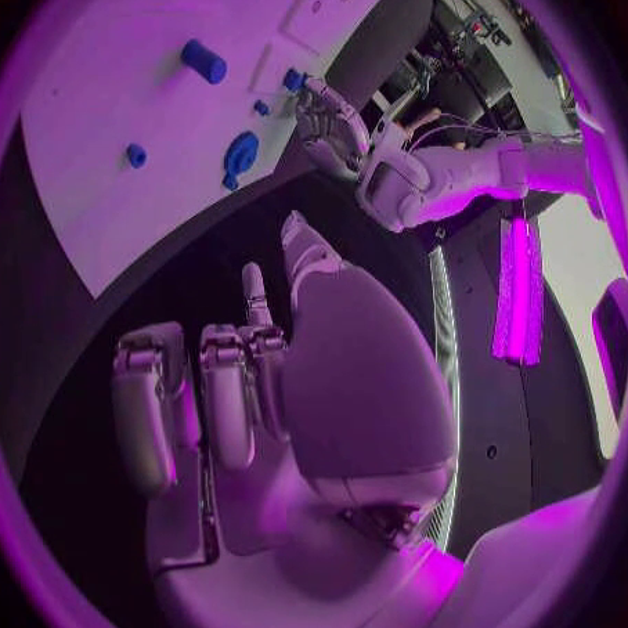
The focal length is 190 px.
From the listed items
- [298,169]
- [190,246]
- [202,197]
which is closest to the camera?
[202,197]

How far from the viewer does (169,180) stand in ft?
0.468

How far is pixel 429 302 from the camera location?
6.472 ft

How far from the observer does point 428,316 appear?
6.000 ft

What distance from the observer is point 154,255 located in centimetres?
21.8

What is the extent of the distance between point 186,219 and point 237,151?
11.0 cm

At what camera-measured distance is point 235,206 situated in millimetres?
367

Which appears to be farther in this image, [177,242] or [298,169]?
[298,169]

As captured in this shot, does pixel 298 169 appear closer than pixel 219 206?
No

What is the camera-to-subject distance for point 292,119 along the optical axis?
10.04 inches

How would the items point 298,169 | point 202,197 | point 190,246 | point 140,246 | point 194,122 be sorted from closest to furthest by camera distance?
point 194,122
point 140,246
point 202,197
point 190,246
point 298,169

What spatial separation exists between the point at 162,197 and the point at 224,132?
9.6 centimetres

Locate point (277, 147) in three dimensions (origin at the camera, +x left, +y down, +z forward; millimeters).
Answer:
(68, -259, 298)

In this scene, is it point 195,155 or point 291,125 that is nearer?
point 195,155

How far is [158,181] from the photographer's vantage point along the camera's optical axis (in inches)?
5.10

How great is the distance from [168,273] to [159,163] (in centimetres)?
18.7

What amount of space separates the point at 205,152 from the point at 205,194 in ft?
0.220

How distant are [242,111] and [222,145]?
4.4 cm

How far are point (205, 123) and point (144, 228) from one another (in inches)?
4.70

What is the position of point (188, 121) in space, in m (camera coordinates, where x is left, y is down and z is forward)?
(0.116, -0.146, 0.111)

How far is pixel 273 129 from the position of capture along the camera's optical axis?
0.788 ft

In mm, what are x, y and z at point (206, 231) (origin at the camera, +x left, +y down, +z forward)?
(212, -131, 316)

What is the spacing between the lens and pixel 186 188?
0.581 feet
